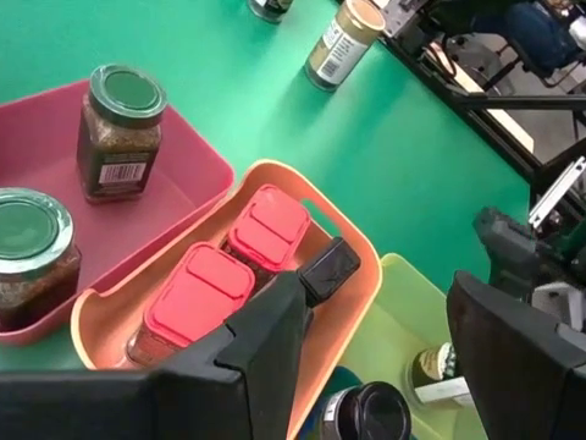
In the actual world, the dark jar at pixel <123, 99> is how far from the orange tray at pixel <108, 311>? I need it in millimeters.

135 millimeters

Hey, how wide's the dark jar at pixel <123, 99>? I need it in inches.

2.1 inches

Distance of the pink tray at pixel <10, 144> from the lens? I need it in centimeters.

26.8 centimeters

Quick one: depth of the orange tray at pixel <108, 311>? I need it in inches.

10.0 inches

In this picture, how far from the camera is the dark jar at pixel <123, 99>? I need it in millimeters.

244 millimeters

